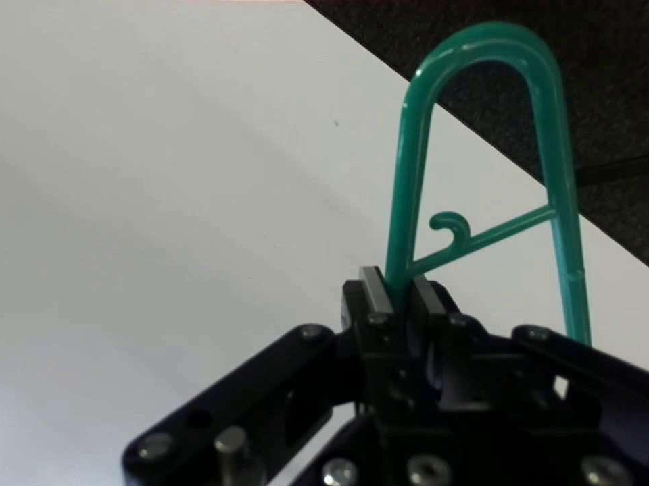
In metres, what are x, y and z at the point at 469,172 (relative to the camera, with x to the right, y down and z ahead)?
(0.082, -0.040, 0.267)

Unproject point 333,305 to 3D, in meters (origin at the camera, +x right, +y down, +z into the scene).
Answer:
(0.006, 0.042, 0.312)

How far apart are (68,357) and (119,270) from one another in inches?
4.14

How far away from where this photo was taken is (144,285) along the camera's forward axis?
339 mm

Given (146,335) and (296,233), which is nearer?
(296,233)

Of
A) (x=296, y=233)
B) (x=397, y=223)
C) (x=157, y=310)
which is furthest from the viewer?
(x=157, y=310)

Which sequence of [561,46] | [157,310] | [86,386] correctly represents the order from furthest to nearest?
[561,46] > [86,386] > [157,310]

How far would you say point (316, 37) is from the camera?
26.0 cm

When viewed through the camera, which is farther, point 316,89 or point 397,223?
point 316,89

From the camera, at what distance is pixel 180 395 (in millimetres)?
365

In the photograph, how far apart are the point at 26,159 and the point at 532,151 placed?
900 millimetres

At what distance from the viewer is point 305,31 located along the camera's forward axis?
10.26 inches

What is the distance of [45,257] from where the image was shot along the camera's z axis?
349 millimetres

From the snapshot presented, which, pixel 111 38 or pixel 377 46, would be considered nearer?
pixel 111 38

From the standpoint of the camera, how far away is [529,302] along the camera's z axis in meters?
0.283

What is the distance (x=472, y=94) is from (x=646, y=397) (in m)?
0.930

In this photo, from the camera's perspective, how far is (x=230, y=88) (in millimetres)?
279

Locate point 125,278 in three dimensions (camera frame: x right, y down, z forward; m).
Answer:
(-0.150, 0.027, 0.340)

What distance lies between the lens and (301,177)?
0.288 meters

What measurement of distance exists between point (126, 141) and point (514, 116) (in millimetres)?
833

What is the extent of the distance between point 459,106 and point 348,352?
36.31 inches

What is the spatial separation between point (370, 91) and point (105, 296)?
0.249m

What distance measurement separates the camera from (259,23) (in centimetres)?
26.4
